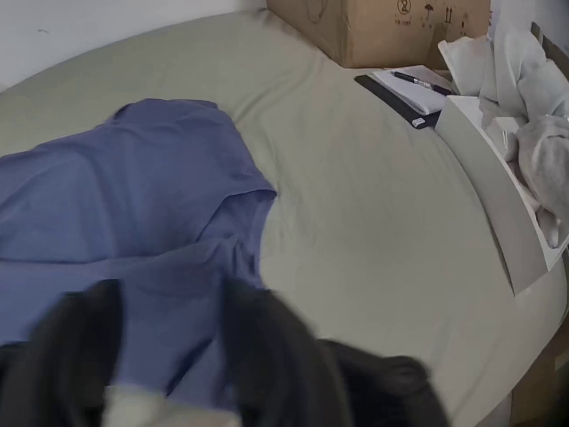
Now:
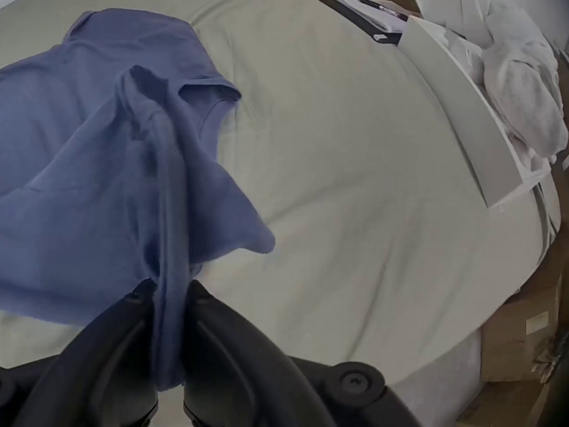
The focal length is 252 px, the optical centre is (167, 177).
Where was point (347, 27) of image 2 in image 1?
[385, 114]
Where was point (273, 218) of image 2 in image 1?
hidden
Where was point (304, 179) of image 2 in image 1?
[341, 311]
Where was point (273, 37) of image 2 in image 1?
[315, 139]
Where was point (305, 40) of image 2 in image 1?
[346, 140]
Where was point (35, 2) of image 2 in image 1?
[71, 73]
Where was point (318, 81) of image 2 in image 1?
[360, 194]
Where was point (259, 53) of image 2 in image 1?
[302, 163]
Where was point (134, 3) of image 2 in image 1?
[171, 91]
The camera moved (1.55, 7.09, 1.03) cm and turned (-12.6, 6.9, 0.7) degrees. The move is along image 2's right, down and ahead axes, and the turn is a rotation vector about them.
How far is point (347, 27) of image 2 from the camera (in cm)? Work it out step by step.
Match in image 1: (385, 114)
Lens distortion: too large to triangulate
Estimated depth ≈ 28.4 cm
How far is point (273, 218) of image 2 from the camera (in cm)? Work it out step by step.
Match in image 1: hidden, so can't triangulate
Estimated depth ≈ 17.9 cm
